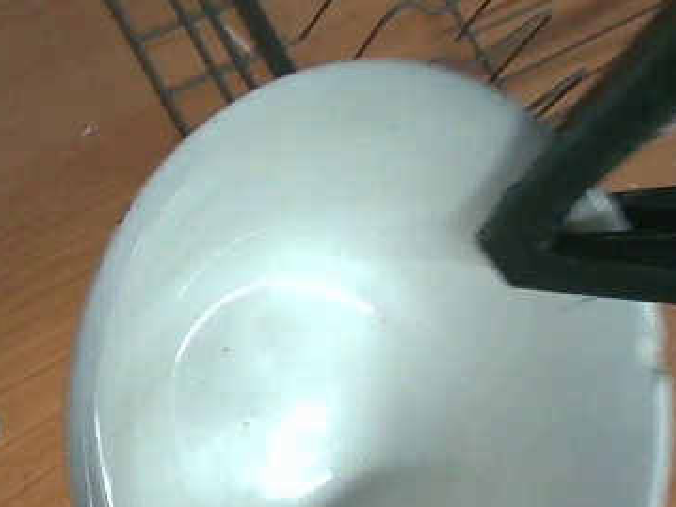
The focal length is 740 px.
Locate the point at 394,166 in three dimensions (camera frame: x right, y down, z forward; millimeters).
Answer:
(10, -16, 145)

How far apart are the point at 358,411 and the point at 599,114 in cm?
8.3

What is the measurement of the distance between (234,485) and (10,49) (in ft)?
0.843

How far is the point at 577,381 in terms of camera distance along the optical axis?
0.512 feet

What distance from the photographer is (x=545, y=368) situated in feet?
0.525

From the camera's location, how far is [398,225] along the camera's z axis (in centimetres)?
15.8

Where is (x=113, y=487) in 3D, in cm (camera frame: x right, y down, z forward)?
(-3.2, 3.3, 10.0)

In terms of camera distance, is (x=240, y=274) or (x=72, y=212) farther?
(x=72, y=212)

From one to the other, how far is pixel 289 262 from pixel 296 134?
0.038 m

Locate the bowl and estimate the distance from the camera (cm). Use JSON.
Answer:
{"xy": [370, 426], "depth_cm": 16.8}

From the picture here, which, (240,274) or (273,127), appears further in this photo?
(240,274)

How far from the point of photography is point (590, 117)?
0.120 meters

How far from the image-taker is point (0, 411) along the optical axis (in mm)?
276

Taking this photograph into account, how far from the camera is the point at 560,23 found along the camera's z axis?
0.468m

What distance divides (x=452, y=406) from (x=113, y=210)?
205 mm

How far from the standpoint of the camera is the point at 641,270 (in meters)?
0.135

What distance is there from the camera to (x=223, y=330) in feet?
0.504

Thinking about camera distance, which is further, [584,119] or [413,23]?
[413,23]
